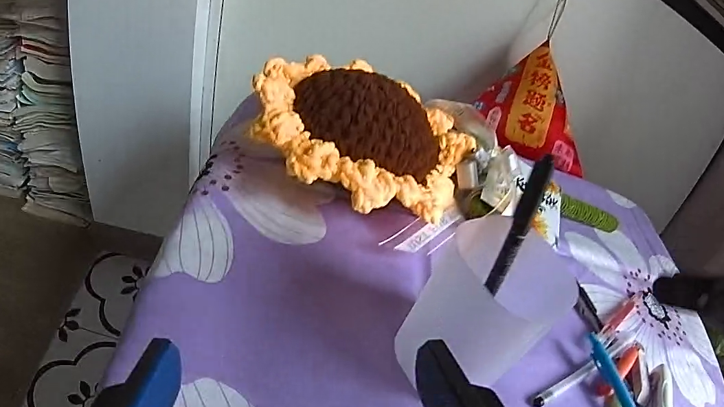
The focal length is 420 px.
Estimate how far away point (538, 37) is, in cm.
54.5
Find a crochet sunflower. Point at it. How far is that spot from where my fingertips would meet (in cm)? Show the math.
Where the fingertips would meet: at (303, 348), depth ≈ 13.1 cm
Crochet sunflower: at (356, 129), depth ≈ 31.1 cm
Ahead = object depth − fingertip depth = 31.1 − 13.1 = 18.0 cm
Right of the fingertips ≈ 4.0 cm
Down from the fingertips ≈ -11.7 cm
Straight-line distance = √(ahead² + right² + down²) = √(18.0² + 4.0² + (-11.7)²) = 21.8 cm
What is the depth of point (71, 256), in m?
0.874
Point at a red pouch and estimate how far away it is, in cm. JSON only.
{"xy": [525, 104], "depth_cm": 51.5}
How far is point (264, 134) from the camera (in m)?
0.317
